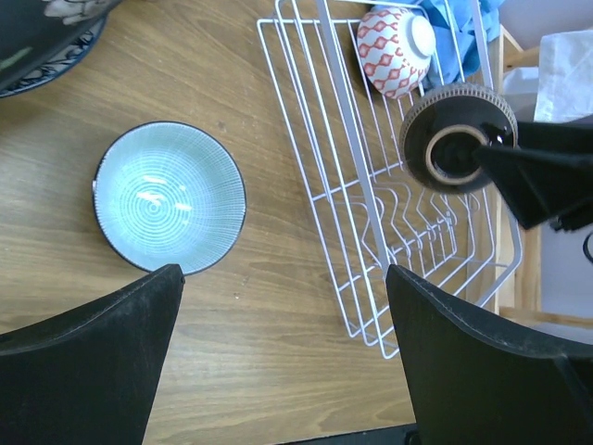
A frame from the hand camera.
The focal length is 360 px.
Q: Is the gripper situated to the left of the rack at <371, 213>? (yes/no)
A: Yes
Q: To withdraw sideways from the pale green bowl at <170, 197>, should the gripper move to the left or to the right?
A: Right
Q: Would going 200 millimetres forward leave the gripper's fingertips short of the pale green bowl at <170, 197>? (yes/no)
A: No
